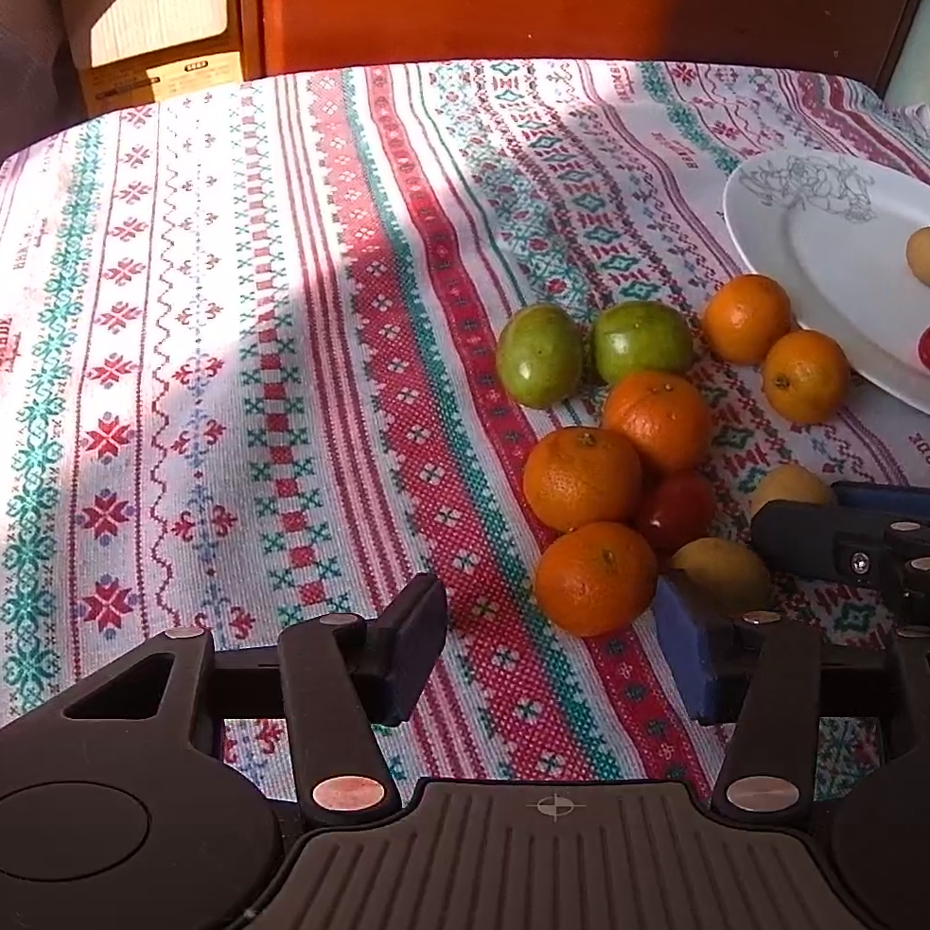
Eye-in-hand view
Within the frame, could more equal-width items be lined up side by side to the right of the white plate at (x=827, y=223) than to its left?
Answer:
no
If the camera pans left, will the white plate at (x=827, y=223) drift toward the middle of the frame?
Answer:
no
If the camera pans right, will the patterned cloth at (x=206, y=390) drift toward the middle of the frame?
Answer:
no
